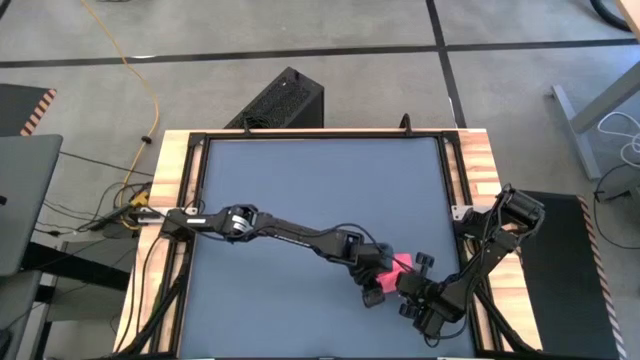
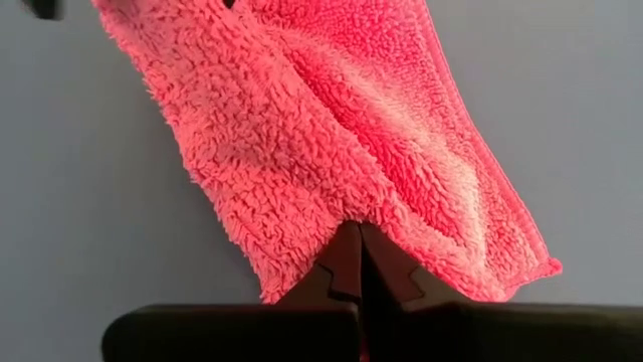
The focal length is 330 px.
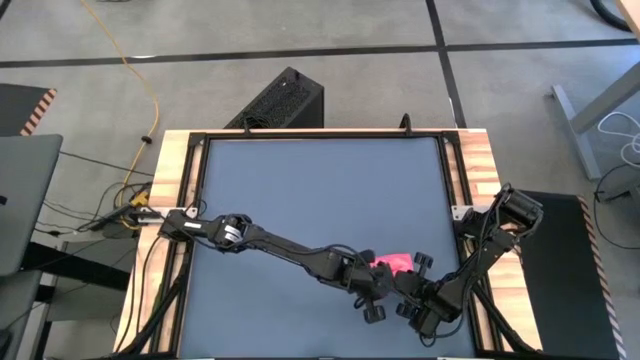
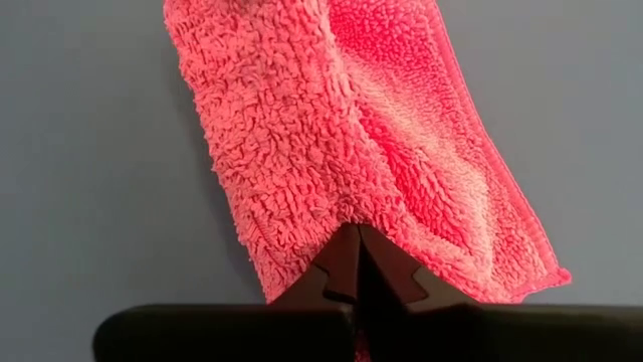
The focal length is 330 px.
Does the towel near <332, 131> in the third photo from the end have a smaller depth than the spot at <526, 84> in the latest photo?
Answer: yes
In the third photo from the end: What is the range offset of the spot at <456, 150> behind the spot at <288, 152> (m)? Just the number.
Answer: 0.036
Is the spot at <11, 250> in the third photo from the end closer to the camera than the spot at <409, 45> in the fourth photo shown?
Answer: yes
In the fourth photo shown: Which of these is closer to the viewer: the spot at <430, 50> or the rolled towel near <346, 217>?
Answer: rolled towel near <346, 217>
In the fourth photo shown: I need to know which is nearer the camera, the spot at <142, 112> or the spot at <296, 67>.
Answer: spot at <296, 67>
